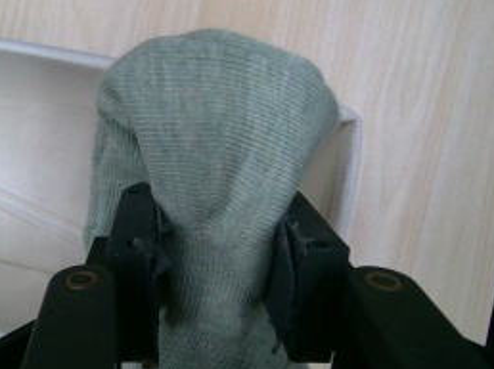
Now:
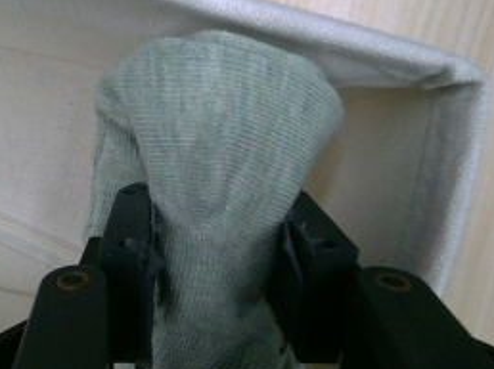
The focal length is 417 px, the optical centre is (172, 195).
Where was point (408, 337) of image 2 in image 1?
on the gripper
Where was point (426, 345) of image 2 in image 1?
on the gripper
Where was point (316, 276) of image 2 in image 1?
moved
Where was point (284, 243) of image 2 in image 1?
on the gripper
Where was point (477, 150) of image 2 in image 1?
[355, 159]
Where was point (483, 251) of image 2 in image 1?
[458, 252]
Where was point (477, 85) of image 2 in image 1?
[353, 121]
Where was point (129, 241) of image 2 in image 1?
on the gripper
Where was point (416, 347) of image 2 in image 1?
on the gripper
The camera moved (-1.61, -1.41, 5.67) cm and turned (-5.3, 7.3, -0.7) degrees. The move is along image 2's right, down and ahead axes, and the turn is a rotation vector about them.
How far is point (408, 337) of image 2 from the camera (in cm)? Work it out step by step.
Same point in image 1: it moves with the camera, so can't triangulate
Estimated depth ≈ 5.8 cm
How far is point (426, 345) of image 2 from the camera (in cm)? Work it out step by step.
Same point in image 1: it moves with the camera, so can't triangulate
Estimated depth ≈ 5.6 cm
